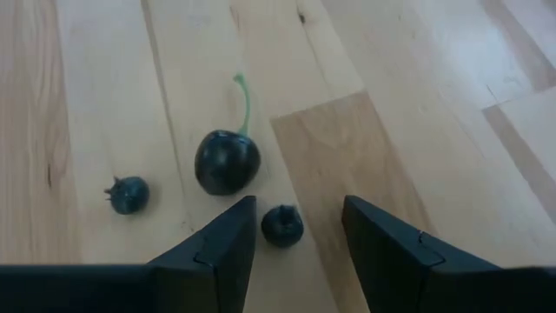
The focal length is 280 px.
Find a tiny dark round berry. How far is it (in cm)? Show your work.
Pixel: (282, 225)
Edges: (274, 208), (290, 245)
Span in the image = √((290 − 274)² + (245 − 208)²) = 40 px
Physical span ≈ 1.4 cm
Depth = focal length × physical span / span in the image = 280 × 1.4 / 40 = 9.8 cm
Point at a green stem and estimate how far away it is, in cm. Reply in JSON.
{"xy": [247, 110], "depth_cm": 12.6}
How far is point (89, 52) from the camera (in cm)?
13.9
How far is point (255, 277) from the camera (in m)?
0.103
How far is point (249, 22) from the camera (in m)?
0.142
